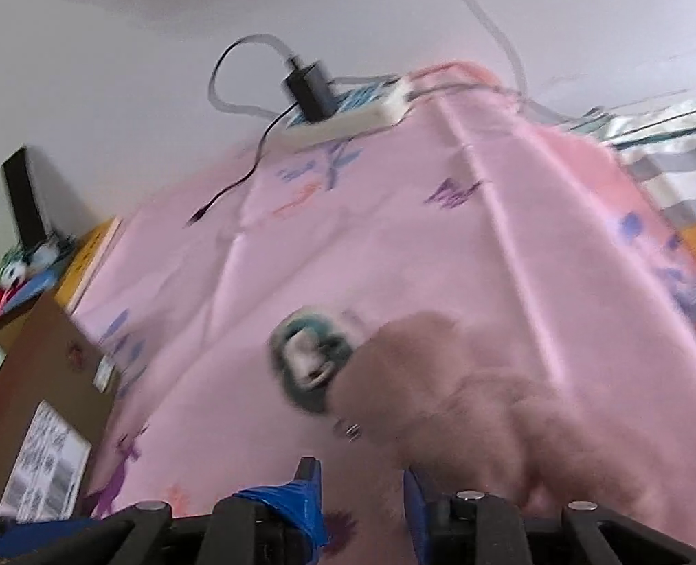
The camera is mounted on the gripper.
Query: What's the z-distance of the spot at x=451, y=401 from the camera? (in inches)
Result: Approximately 8.3 inches
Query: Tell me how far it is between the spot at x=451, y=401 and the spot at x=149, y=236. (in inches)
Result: Approximately 22.2 inches
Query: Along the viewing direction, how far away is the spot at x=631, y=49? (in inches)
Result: Approximately 25.9 inches
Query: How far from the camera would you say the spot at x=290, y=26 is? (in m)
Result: Approximately 0.644 meters
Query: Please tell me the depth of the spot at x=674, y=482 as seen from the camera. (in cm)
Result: Approximately 17.6 centimeters
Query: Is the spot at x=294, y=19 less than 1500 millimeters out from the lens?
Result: Yes
